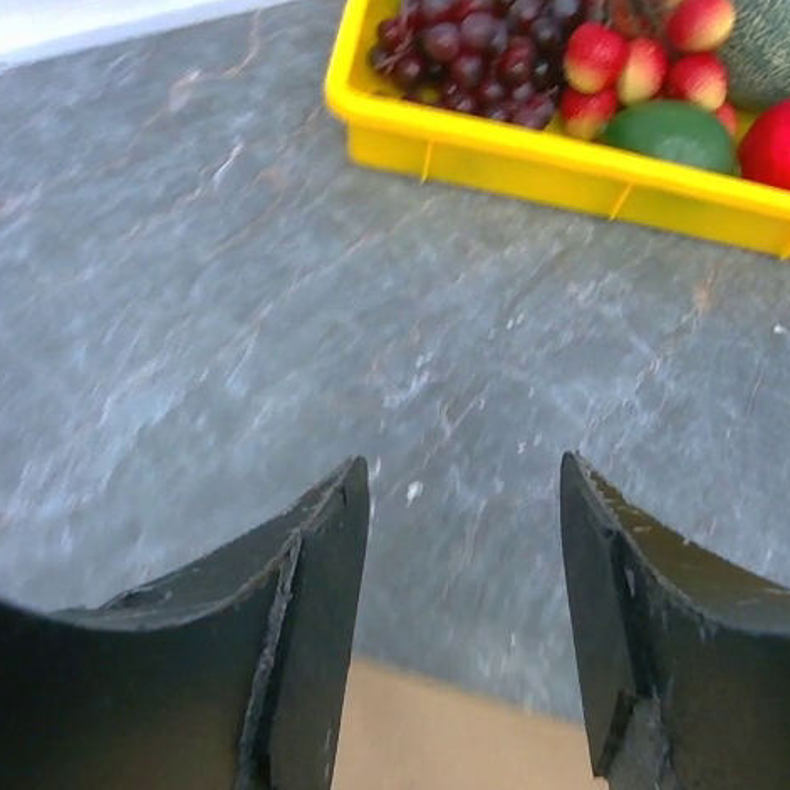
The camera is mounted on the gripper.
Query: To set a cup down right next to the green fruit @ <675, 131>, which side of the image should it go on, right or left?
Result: right
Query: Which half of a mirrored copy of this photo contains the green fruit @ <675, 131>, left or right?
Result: left
